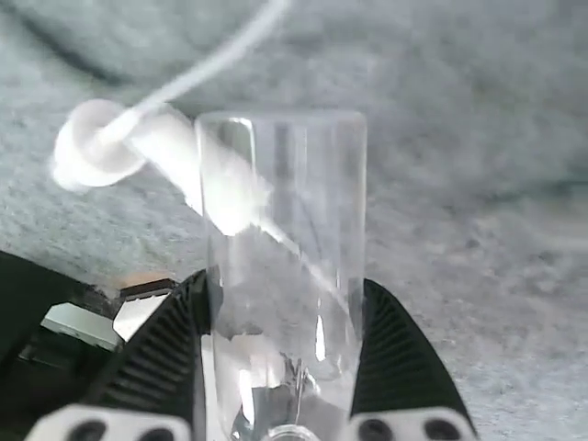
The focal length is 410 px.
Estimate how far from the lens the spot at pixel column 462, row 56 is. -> Looks like 4.0 inches.
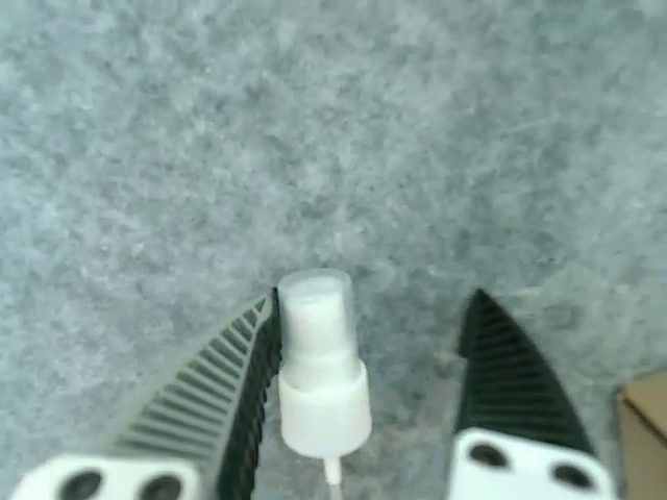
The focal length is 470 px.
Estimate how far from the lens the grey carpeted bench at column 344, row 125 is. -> Looks like 4.5 inches.
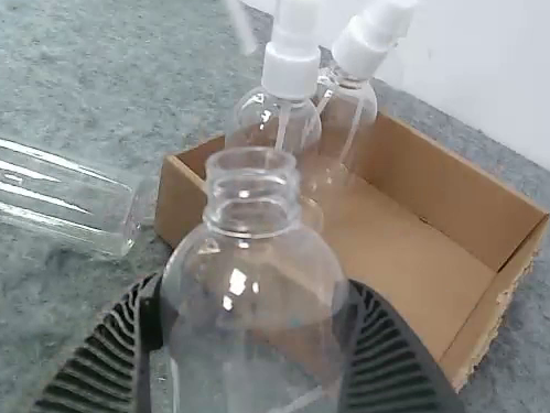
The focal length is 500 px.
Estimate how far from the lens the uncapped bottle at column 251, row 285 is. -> Looks like 4.2 inches.
